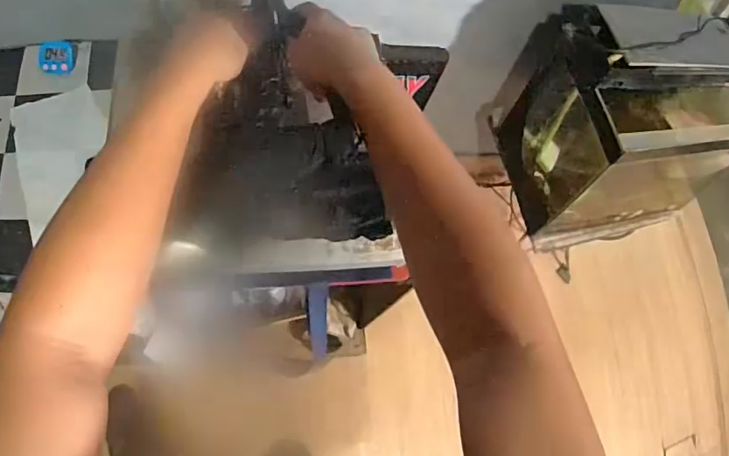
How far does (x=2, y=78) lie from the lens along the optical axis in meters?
0.799

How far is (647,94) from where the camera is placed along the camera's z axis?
1229 millimetres

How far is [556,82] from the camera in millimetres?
1370

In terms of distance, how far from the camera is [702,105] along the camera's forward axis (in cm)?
126.4

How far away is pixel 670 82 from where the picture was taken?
1.231 m

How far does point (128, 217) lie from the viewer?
0.341 m

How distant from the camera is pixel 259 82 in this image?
59.4cm

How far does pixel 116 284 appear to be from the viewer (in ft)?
1.088

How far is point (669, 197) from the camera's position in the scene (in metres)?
1.564
